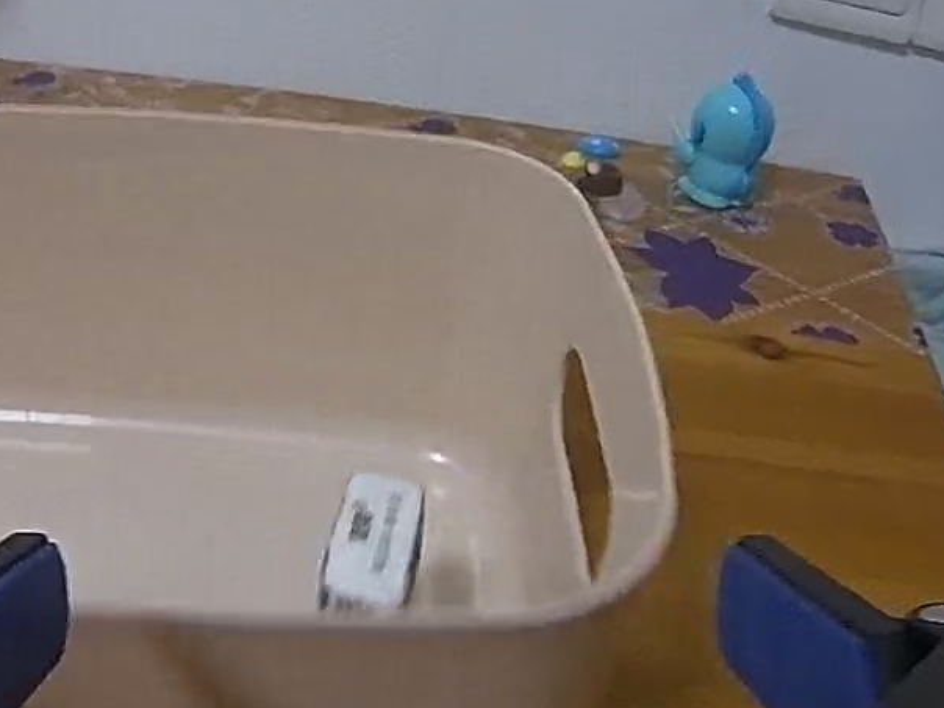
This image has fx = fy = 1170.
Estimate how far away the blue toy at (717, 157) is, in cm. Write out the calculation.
Actual size ≈ 7.4 cm
Edges: (702, 205), (746, 74)
Apparent size = √((746 - 702)² + (205 - 74)²) = 138 px
Distance from the camera = focal length × actual size / apparent size = 1170 × 7.4 / 138 = 62.7 cm
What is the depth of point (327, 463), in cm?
40.0
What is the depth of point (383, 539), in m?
0.280
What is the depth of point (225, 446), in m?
0.402
